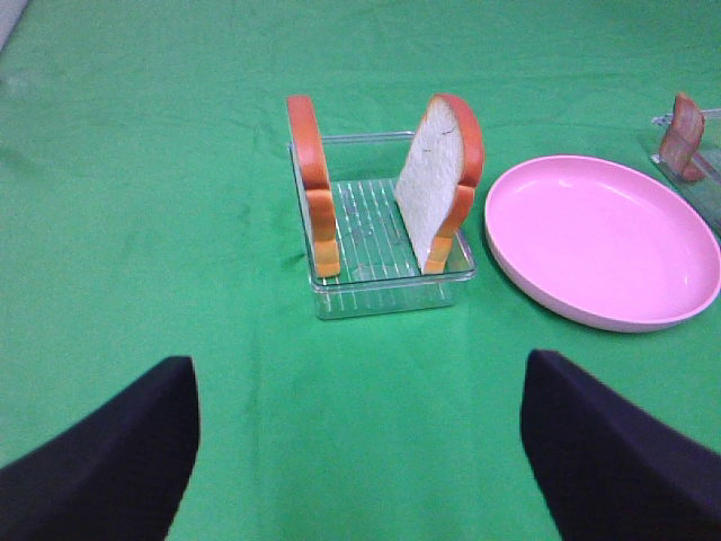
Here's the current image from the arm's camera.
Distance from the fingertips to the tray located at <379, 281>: 0.304 m.
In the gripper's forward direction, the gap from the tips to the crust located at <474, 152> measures 0.307 m.
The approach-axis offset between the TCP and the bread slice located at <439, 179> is 0.343 m.
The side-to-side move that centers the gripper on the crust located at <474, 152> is 0.091 m right.
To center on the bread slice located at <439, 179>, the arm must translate right.
